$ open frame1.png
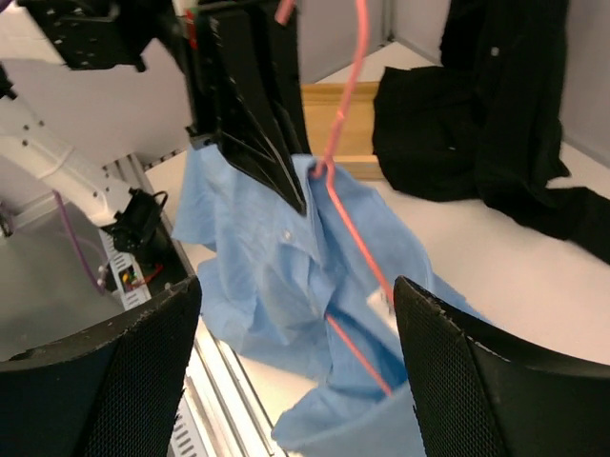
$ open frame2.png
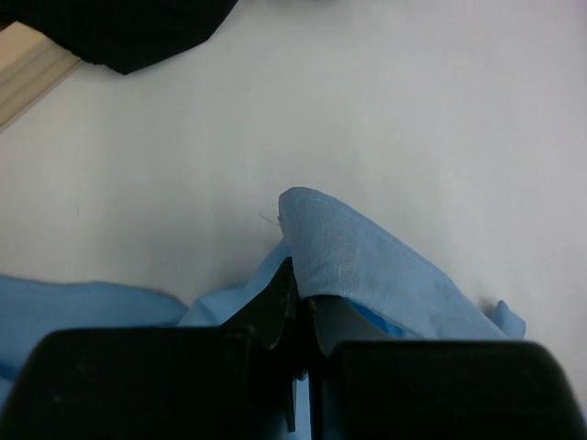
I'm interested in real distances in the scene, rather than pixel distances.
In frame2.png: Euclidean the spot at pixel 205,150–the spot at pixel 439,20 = 346 mm
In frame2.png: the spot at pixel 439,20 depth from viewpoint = 441 mm
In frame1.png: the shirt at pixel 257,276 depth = 353 mm
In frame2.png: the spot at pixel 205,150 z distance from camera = 302 mm
